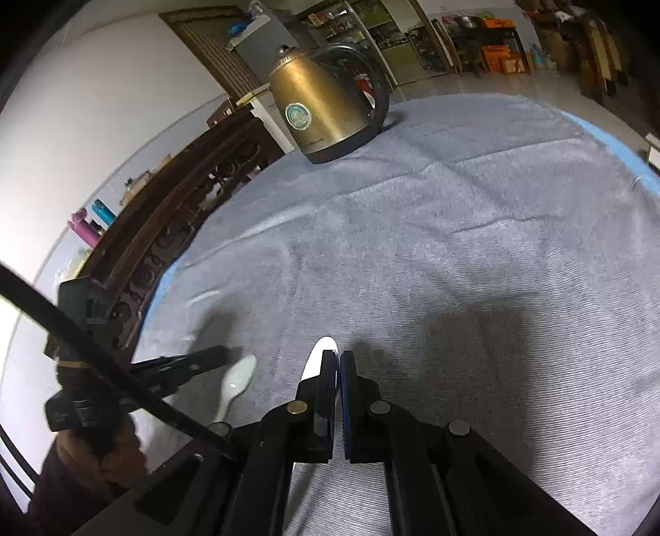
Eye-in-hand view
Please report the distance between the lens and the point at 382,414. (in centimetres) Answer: 6.8 cm
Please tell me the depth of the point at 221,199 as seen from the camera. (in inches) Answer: 25.6 in
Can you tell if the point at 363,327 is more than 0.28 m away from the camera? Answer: no
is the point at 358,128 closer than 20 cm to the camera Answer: no
